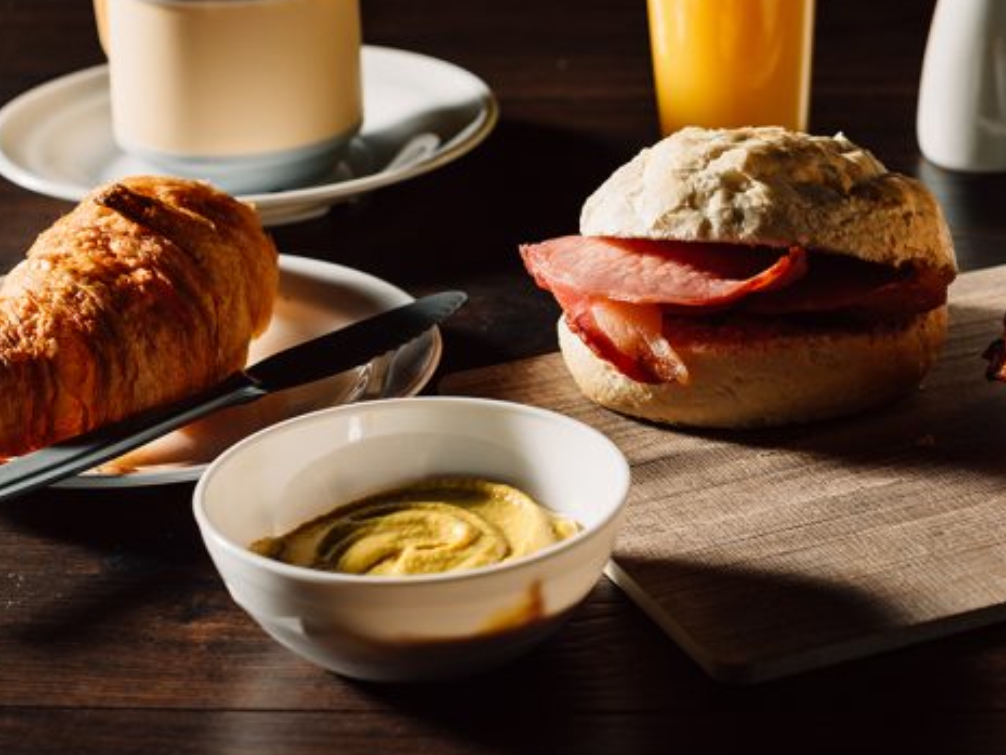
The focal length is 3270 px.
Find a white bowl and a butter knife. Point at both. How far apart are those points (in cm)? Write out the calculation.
White bowl: pixel (431, 600), depth ≈ 72.9 cm
Butter knife: pixel (174, 414), depth ≈ 83.8 cm
Difference in the image plane ≈ 8.6 cm
Depth difference = 83.8 − 72.9 = 10.9 cm
Total distance = √(difference in the image plane² + depth difference²) = √(8.6² + 10.9²) = 13.9 cm
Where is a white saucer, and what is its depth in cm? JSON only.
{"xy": [202, 438], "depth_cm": 86.4}
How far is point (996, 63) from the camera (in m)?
1.101
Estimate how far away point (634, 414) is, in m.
0.881
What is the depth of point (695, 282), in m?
0.865
